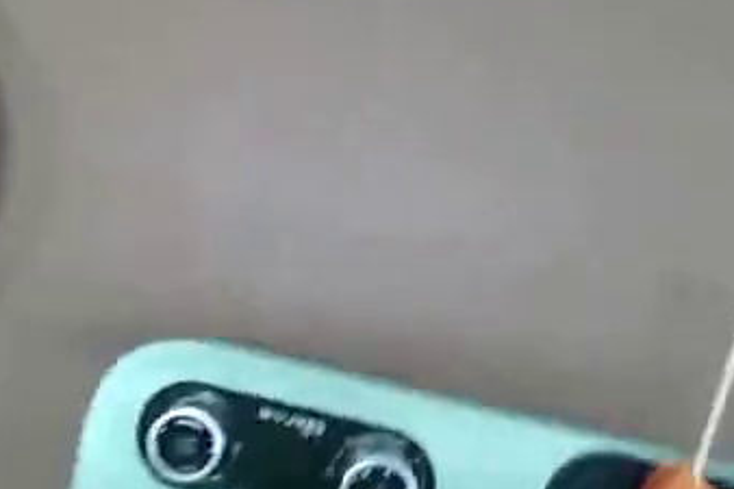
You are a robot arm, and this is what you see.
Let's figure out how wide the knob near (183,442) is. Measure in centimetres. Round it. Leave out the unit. 4
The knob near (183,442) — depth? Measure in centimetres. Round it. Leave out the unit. 37
